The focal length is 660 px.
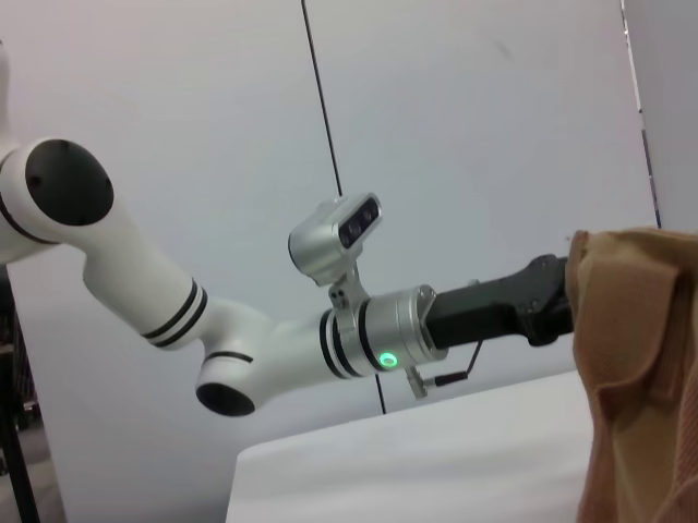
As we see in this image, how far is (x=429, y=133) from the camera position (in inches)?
33.36

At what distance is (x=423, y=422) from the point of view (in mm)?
800

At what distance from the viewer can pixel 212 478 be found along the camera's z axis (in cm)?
84.5

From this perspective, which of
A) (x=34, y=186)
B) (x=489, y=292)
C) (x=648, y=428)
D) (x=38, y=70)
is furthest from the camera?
(x=38, y=70)

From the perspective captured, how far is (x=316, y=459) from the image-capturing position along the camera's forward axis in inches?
29.90

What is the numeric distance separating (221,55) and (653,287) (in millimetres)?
662

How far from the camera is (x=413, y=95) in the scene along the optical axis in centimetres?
84.3

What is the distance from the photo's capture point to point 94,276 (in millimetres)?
526

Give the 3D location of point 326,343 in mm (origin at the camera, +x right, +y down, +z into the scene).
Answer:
(-26, 71, 576)

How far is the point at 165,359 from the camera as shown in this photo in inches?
32.74

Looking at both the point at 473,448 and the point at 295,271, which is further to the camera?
the point at 295,271

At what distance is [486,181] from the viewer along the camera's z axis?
33.72 inches

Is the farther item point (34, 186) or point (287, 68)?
point (287, 68)

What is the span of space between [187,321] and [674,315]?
0.40 m

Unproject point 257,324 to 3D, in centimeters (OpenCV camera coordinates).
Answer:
(-9.2, 5.7, 61.6)

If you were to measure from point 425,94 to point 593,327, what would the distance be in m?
0.58

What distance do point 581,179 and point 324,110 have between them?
34.5cm

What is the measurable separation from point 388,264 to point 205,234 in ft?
0.78

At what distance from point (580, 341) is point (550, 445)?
0.39 metres

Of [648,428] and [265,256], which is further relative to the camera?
[265,256]

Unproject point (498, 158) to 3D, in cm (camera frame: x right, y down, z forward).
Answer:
(18.4, -13.5, 85.5)

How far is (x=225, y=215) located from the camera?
837mm

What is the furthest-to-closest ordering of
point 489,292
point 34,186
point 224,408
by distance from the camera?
point 224,408 > point 489,292 > point 34,186
